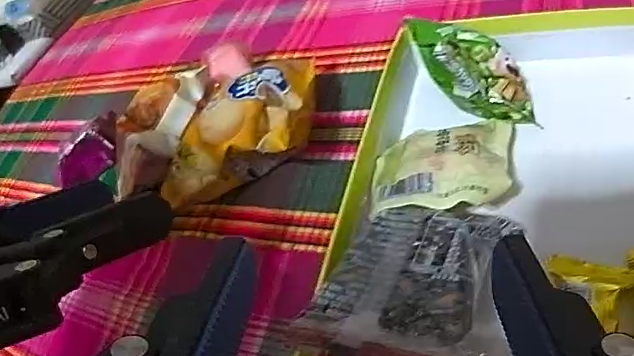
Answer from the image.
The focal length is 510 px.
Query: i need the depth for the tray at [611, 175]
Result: 22.5 cm
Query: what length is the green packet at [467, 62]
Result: 7.6 cm
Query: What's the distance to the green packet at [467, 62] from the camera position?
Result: 24.7 cm
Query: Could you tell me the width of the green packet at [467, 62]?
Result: 3.7 cm
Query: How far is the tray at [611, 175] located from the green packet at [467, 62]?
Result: 9.0 cm
